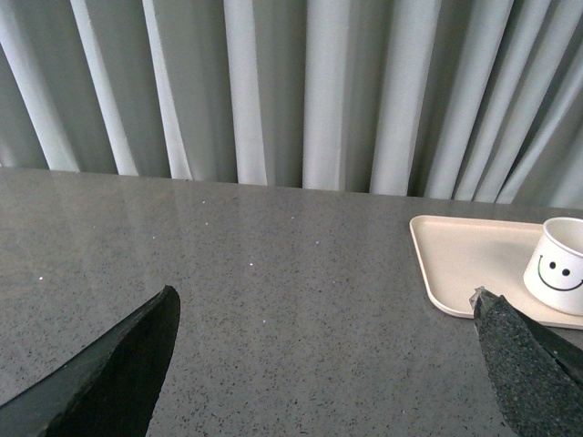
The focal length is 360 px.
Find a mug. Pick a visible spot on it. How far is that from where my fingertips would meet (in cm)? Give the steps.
Where the fingertips would meet: at (322, 300), depth: about 10.2 cm
Mug: at (557, 266), depth: about 40.7 cm
Forward = object depth - fingertip depth = 40.7 - 10.2 = 30.5 cm
Right of the fingertips: about 29.3 cm
Down from the fingertips: about 2.7 cm
Straight-line distance = sqrt(forward^2 + right^2 + down^2) = sqrt(30.5^2 + 29.3^2 + 2.7^2) = 42.4 cm
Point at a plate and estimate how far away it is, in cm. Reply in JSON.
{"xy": [465, 264], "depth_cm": 50.4}
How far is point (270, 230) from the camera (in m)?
0.571
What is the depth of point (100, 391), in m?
0.066
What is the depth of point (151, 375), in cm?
8.4
